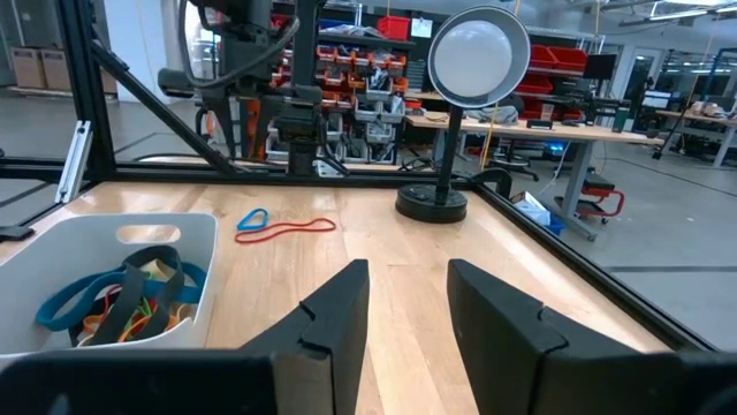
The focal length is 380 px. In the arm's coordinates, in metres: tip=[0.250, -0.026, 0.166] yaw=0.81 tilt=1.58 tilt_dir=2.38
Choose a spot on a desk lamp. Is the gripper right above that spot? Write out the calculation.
Desk lamp: at (479, 47)
Going straight down, the gripper lands: below the image
Gap right in the image ≈ 0.117 m
Gap up in the image ≈ 0.402 m
Image right, in the arm's axes = (cos(yaw), sin(yaw)) = (cos(0.81), sin(0.81)) = (0.689, 0.724)
Image up, in the arm's axes = (-sin(yaw), cos(yaw)) = (-0.724, 0.689)
Move = gap right * image right + gap up * image up = 0.117 * (0.689, 0.724) + 0.402 * (-0.724, 0.689) = (-0.210, 0.362) m
New position = tip + move = (0.250, -0.026) + (-0.210, 0.362) = (0.040, 0.336) m
Distance to move = sqrt((-0.210)^2 + 0.362^2) = 0.419 m
Lined up (within 0.02 m)? 0.419 >= 0.02, so no
